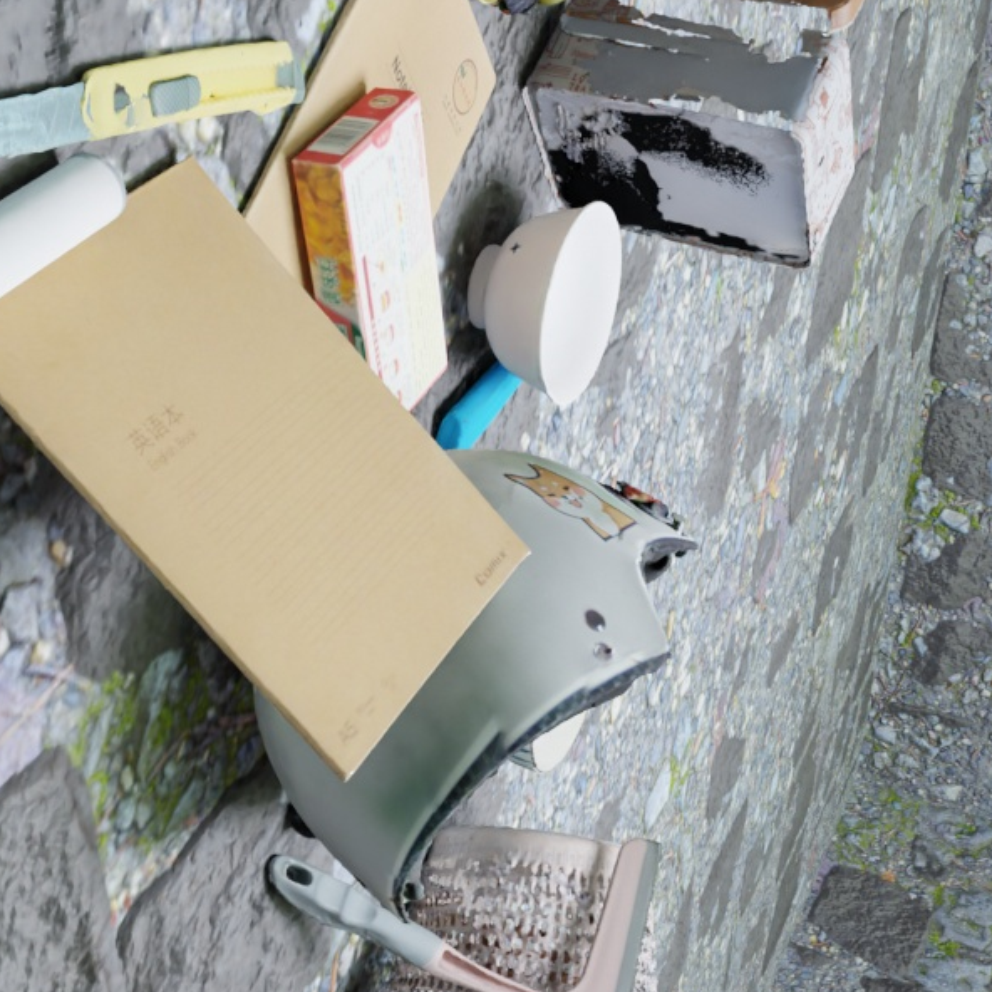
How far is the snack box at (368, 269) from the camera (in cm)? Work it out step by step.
Endpoints: (368, 90), (407, 410)
Physical span ≈ 15.5 cm
Span in the image = √((407 - 368)² + (410 - 90)²) = 322 px
Focal length ≈ 1540 px
Distance = focal length × physical span / span in the image = 1540 × 15.5 / 322 = 74.1 cm
